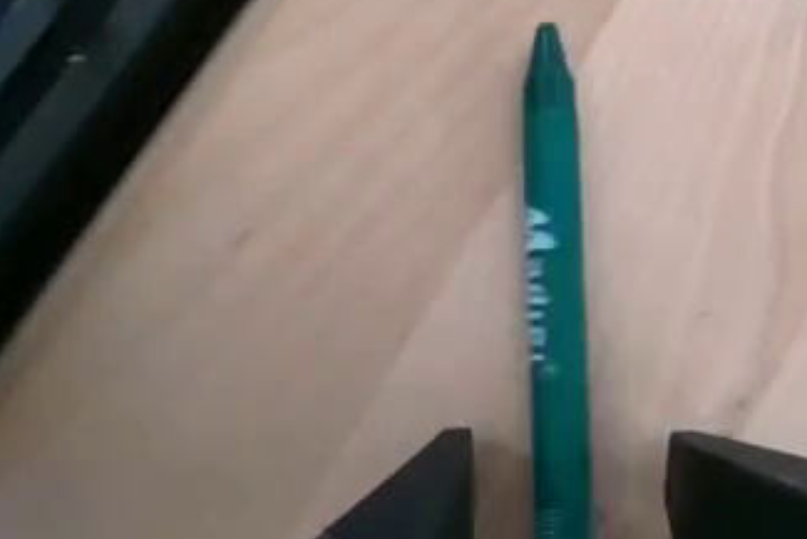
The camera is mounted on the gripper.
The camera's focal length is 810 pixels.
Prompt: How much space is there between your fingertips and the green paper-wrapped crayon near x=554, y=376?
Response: roughly 1.6 centimeters

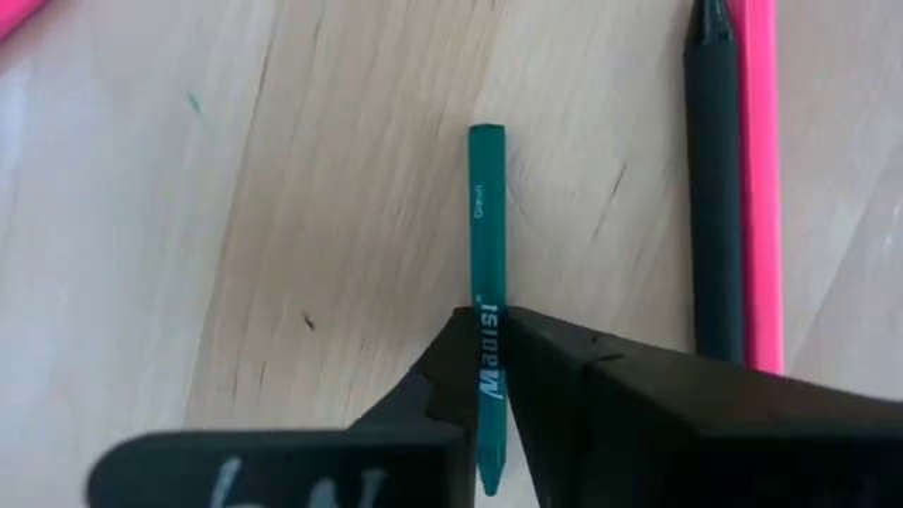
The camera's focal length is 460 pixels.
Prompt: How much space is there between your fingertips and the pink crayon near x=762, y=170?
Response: roughly 6.6 centimeters

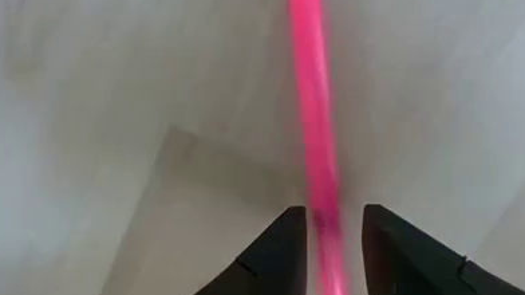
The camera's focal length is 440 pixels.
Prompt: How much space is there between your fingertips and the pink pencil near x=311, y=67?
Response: roughly 4.0 centimeters

